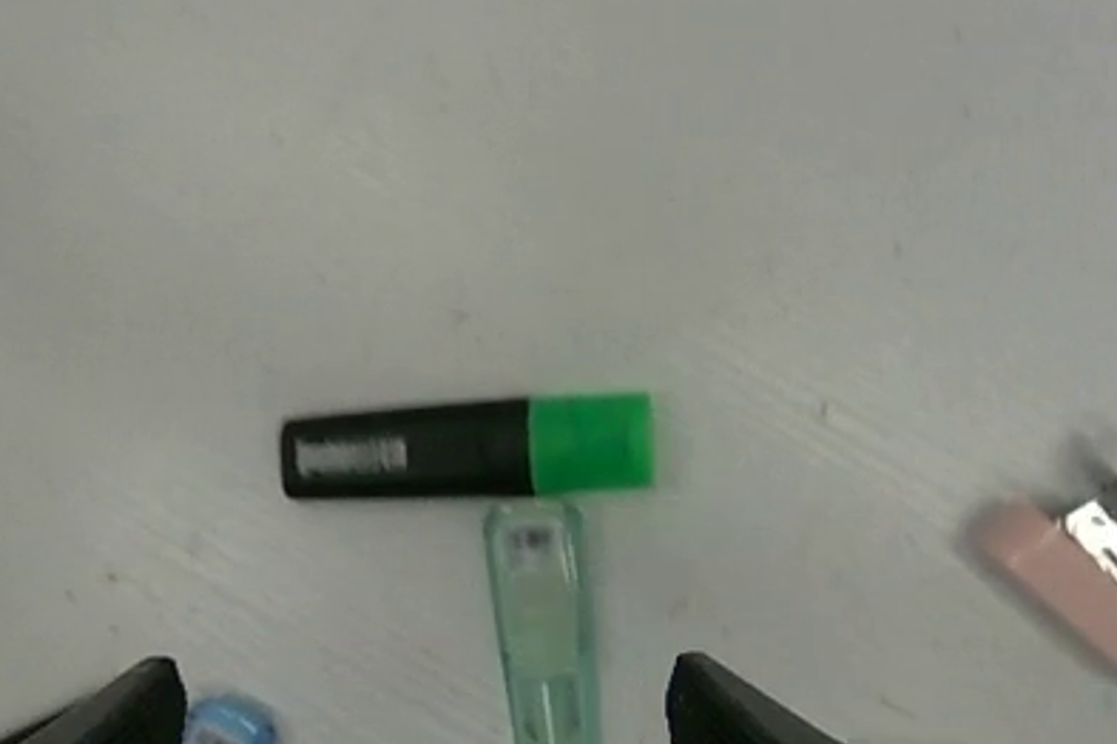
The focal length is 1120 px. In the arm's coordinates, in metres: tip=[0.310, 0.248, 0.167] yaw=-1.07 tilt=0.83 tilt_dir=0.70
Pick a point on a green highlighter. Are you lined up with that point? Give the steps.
Green highlighter: at (532, 540)
Where the gripper would land if it went straight down: (556, 542)
Error right in the image ≈ -0.007 m
Error up in the image ≈ 0.000 m
Image right, in the arm's axes = (cos(yaw), sin(yaw)) = (cos(-1.07), sin(-1.07)) = (0.480, -0.877)
Image up, in the arm's axes = (-sin(yaw), cos(yaw)) = (0.877, 0.480)
Move = error right × image right + error up × image up = -0.007 × (0.480, -0.877) + 0.000 × (0.877, 0.480) = (-0.003, 0.006) m
Goal = tip + move = (0.310, 0.248) + (-0.003, 0.006) = (0.307, 0.254) m
Distance to move = √((-0.003)² + 0.006²) = 0.007 m
Lined up (within 0.02 m)? 0.007 < 0.02, so yes
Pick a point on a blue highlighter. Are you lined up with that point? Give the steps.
Blue highlighter: at (228, 742)
Where the gripper would land if it went straight down: (556, 542)
Error right in the image ≈ -0.094 m
Error up in the image ≈ -0.060 m
Image right, in the arm's axes = (cos(yaw), sin(yaw)) = (cos(-1.07), sin(-1.07)) = (0.480, -0.877)
Image up, in the arm's axes = (-sin(yaw), cos(yaw)) = (0.877, 0.480)
Move = error right × image right + error up × image up = -0.094 × (0.480, -0.877) + (-0.060) × (0.877, 0.480) = (-0.098, 0.054) m
Goal = tip + move = (0.310, 0.248) + (-0.098, 0.054) = (0.212, 0.302) m
Distance to move = √((-0.098)² + 0.054²) = 0.112 m
Lined up (within 0.02 m)? 0.112 ≥ 0.02, so no
